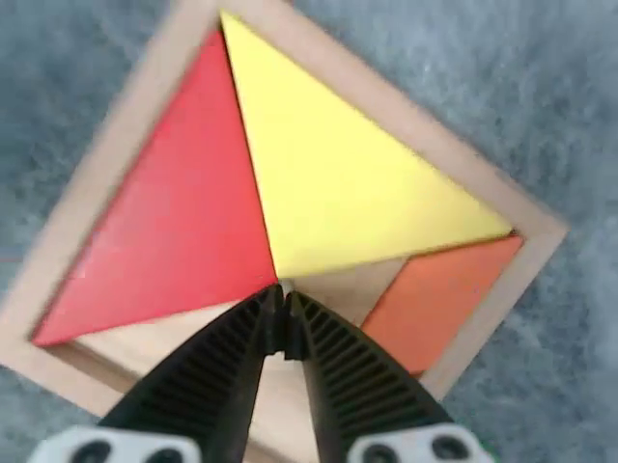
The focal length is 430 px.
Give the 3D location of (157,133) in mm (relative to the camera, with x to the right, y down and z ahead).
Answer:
(-42, -26, 114)

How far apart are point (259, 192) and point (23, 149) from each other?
0.211 ft

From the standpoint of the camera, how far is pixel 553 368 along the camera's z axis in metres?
0.15

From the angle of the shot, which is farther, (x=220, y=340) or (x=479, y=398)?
(x=479, y=398)

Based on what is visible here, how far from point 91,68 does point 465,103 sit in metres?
0.10

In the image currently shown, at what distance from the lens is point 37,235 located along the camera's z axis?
0.403 ft

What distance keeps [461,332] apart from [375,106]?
0.07 metres

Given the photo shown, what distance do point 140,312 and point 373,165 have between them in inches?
3.05

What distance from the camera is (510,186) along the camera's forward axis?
5.00 inches

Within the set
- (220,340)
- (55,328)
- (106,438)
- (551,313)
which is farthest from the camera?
(551,313)

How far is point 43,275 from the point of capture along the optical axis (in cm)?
11.9

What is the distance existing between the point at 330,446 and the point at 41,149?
0.347 feet

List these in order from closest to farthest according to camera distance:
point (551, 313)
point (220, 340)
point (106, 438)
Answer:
1. point (106, 438)
2. point (220, 340)
3. point (551, 313)

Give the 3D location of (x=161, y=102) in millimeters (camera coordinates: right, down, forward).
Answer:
(-40, -33, 113)

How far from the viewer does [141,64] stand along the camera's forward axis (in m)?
0.12

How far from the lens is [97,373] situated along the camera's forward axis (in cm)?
12.8

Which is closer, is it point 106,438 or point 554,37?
point 106,438

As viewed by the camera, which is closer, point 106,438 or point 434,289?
point 106,438

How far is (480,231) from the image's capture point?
0.13 meters

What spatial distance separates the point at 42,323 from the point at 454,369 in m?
0.12

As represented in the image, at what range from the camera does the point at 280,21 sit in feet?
0.37

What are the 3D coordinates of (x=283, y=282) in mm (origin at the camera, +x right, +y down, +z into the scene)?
(-10, 15, 126)

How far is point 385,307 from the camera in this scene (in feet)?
0.42
